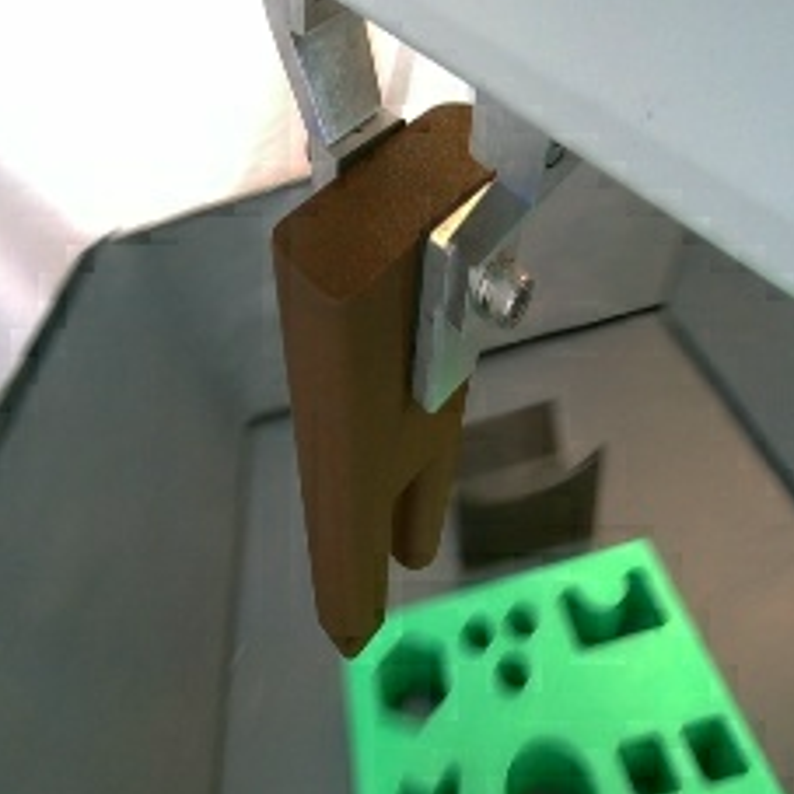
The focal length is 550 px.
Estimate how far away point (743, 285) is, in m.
0.551
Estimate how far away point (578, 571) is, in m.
0.396
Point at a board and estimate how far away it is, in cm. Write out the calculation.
Pixel: (575, 746)
Edge pixels: (351, 713), (743, 713)
Size in pixels = 743 − 351 = 392 px
Actual size ≈ 23.7 cm
Depth = focal length × actual size ÷ size in pixels = 550 × 23.7 ÷ 392 = 33.3 cm
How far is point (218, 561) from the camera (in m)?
0.513
